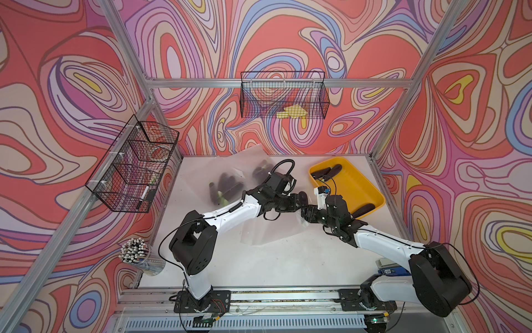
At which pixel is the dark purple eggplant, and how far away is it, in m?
(213, 195), 1.019 m
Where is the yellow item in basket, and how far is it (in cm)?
(293, 111), 92.7 cm
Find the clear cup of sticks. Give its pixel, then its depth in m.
(137, 252), 0.693 m
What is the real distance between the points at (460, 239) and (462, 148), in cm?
31.1
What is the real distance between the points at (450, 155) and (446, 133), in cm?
8.4
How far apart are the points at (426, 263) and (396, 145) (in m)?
0.778
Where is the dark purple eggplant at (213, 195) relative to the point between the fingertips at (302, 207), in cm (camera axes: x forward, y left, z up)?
18.1, 41.4, 3.4
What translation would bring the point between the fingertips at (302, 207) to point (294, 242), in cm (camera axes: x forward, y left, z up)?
5.6, 2.3, -16.3
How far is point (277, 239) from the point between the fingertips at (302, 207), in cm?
18.9
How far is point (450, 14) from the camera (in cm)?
71.7
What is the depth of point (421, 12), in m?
0.736
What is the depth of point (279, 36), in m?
0.801
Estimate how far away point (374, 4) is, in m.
0.727
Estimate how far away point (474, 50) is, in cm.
65.4
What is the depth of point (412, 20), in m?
0.757
